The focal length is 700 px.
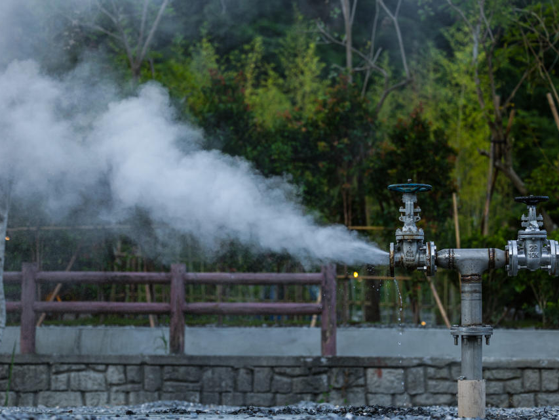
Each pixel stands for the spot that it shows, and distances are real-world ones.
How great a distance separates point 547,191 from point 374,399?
5300 millimetres

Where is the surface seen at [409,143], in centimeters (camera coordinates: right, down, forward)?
(199, -102, 1070)

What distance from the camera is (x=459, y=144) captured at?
582 inches

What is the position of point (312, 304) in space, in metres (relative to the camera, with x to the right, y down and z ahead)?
(0.34, 0.97, 7.19)

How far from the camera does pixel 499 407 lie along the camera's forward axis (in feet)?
22.0

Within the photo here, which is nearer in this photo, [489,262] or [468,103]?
[489,262]

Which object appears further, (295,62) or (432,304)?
(295,62)

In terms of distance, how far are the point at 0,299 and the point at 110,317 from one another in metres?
4.93

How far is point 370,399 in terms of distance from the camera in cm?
687

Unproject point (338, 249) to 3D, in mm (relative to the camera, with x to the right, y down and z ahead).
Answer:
(526, 348, 6253)

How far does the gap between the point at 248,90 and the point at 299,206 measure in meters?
4.92

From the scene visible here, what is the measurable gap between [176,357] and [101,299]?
404 centimetres

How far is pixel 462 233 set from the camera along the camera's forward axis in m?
12.9

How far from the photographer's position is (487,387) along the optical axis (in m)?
6.81

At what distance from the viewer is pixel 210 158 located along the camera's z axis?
759cm

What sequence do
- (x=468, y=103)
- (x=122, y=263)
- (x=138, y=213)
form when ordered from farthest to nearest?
(x=468, y=103) → (x=122, y=263) → (x=138, y=213)

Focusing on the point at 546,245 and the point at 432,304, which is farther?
the point at 432,304

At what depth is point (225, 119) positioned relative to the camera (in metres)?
10.9

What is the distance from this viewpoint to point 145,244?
1036cm

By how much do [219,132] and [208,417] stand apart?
677cm

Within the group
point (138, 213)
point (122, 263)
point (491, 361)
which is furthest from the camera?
point (122, 263)

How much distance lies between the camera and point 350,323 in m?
10.7

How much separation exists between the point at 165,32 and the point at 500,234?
9.95 metres
